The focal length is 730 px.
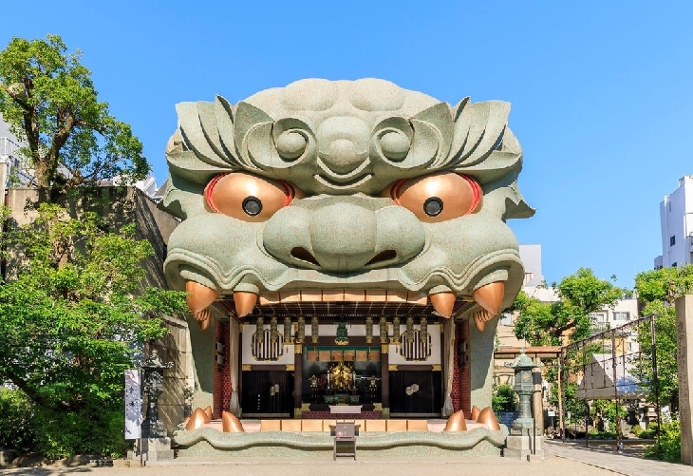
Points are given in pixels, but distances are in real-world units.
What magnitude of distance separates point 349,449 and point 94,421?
21.6ft

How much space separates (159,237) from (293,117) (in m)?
9.68

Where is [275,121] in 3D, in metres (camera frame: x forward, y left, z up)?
(16.82, 1.64, 2.71)

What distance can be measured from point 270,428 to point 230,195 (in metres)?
5.90

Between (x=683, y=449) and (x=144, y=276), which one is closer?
(x=683, y=449)

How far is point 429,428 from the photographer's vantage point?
730 inches

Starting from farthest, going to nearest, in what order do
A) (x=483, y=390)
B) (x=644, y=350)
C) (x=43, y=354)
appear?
(x=644, y=350) → (x=483, y=390) → (x=43, y=354)

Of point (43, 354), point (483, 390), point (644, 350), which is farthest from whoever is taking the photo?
point (644, 350)

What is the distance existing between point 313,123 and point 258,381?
30.2ft

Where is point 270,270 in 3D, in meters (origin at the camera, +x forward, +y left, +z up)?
(16.88, 1.78, -0.75)

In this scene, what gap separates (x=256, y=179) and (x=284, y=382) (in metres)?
7.79

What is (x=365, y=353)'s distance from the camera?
74.2ft

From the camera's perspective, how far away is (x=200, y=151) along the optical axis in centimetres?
1740

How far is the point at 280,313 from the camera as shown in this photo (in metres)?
20.3

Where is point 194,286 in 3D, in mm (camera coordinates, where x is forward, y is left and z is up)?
(16866, 3539, -1124)

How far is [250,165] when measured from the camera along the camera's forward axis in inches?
679

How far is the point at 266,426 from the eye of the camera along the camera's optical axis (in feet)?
60.0

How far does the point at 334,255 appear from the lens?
16.3m

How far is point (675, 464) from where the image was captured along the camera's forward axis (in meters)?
16.9

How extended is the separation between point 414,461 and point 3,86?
15.2 meters

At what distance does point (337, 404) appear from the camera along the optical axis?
2202 centimetres
